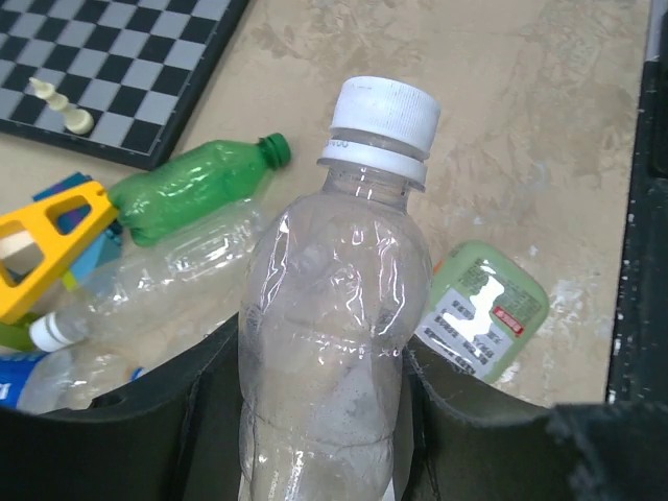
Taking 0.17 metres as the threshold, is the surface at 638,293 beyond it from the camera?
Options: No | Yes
Yes
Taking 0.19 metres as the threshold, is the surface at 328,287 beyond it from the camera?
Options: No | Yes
No
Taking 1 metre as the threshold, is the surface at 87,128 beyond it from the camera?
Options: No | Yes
No
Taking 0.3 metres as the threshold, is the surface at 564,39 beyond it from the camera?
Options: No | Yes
Yes
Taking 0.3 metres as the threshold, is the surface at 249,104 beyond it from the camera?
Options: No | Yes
Yes
